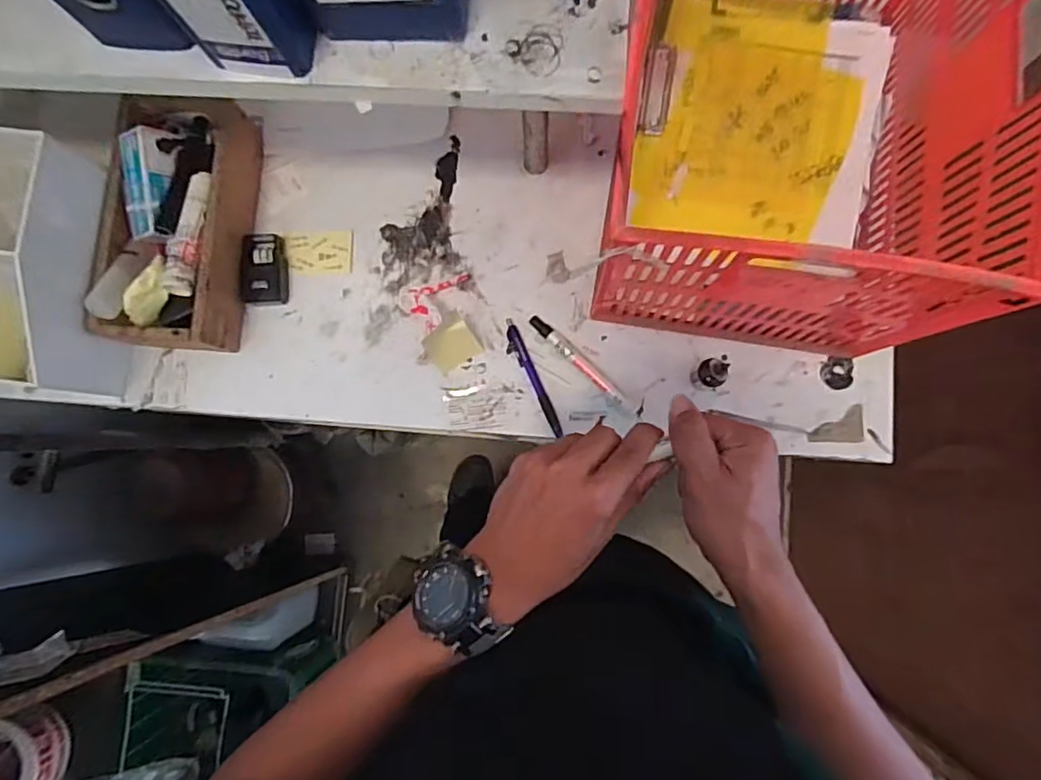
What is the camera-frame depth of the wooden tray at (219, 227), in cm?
60.3
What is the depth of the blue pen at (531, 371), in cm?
60.8
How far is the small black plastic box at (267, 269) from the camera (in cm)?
62.9
